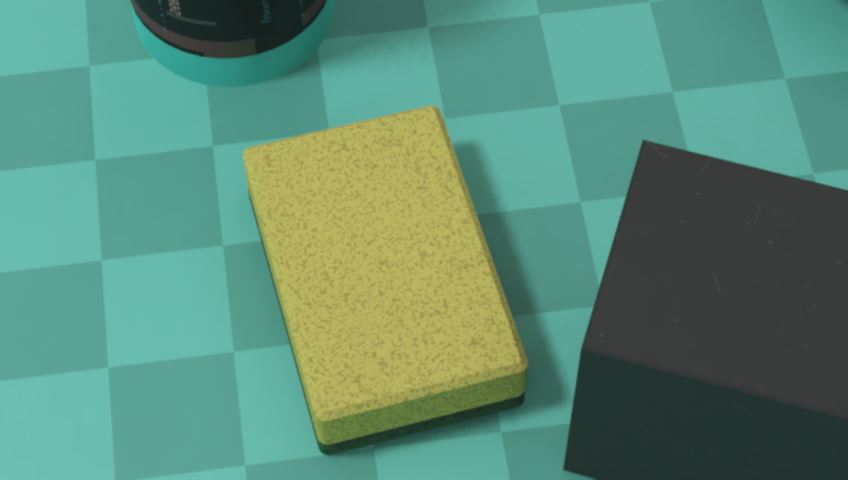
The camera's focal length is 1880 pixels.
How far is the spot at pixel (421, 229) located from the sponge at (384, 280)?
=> ~2.0 cm
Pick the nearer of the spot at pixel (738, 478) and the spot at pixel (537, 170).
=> Looks like the spot at pixel (738, 478).
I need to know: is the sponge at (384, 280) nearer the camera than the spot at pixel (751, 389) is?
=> no
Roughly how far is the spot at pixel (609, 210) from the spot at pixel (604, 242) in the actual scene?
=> I get 1.1 cm.
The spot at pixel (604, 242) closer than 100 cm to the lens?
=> yes
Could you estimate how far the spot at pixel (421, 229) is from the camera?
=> The camera is 53.7 cm from the spot at pixel (421, 229).
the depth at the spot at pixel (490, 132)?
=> I'd estimate 58.4 cm.
